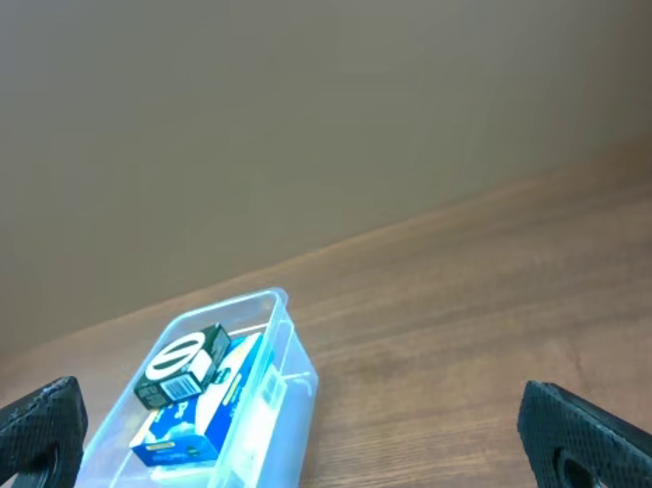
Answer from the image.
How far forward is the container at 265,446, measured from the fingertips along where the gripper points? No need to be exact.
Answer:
159 mm
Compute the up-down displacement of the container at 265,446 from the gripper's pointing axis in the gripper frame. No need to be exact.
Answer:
201 mm down
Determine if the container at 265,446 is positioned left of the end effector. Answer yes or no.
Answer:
Yes
